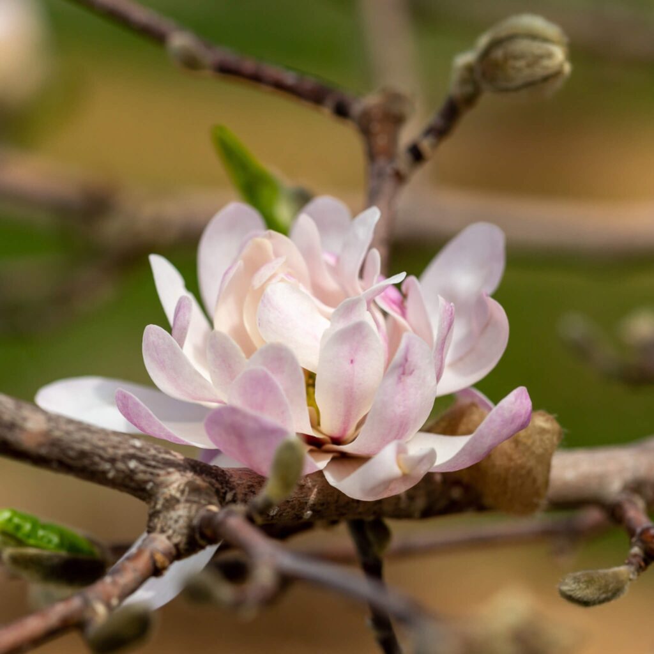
> How much is the width of the tan fuzzy bud casing at x=508, y=460 in cm?
~1.9 centimeters
> Estimate depth: the magnolia flower. Use cm.
~21.3 centimeters
> Which one is deeper in the image, the pink and white petal at x=399, y=400 or the tree branch at x=311, y=570?
the pink and white petal
> how long is the magnolia flower actually, not in the image
Use cm.
~7.9 centimeters
> How far into the scene is the tan fuzzy bud casing at x=508, y=460, counting from the camera in cm?
~22.4 centimeters
